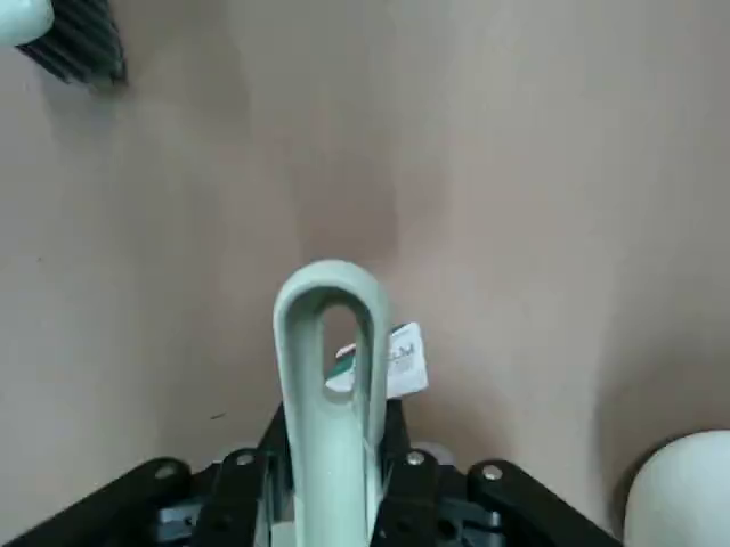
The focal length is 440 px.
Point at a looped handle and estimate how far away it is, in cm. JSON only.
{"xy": [335, 432], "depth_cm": 15.2}
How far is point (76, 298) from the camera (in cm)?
27.4
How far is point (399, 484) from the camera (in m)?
0.098
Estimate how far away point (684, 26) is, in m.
0.211
